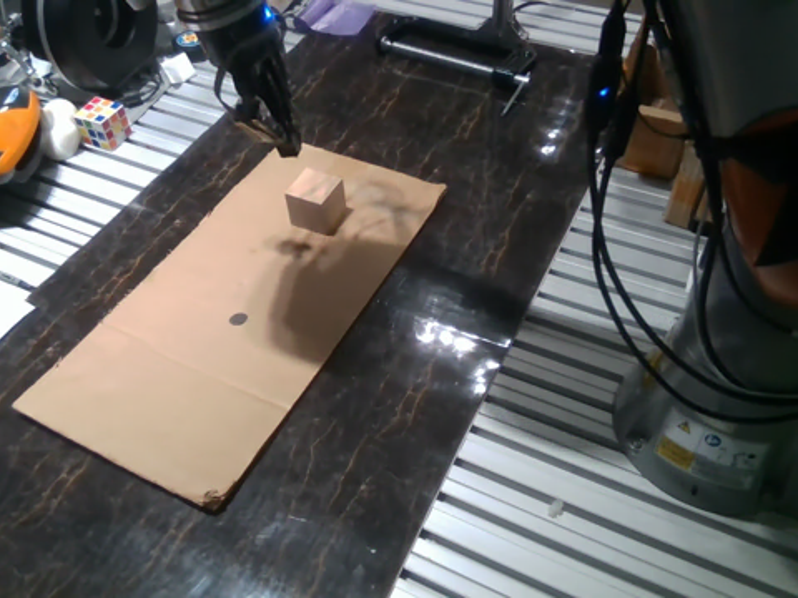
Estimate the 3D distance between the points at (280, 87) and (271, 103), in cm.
2.2
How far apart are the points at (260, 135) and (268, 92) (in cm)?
4.6
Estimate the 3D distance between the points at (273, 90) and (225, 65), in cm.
5.9
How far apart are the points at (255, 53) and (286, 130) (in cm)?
10.5
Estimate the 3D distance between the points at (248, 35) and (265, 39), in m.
0.018
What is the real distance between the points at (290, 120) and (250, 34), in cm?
12.7
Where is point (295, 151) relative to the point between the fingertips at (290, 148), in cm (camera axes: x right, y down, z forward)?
0.7, 0.6, -1.3
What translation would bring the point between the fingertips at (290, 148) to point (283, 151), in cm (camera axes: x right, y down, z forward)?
-0.5, 0.7, -1.9
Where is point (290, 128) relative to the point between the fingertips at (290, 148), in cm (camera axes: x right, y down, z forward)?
0.2, -1.9, -1.4
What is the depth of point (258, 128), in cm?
76.2
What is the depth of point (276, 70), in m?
0.774
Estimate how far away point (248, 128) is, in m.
0.760
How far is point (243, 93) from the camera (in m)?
0.740
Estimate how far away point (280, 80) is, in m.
0.785
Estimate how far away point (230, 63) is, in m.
0.722
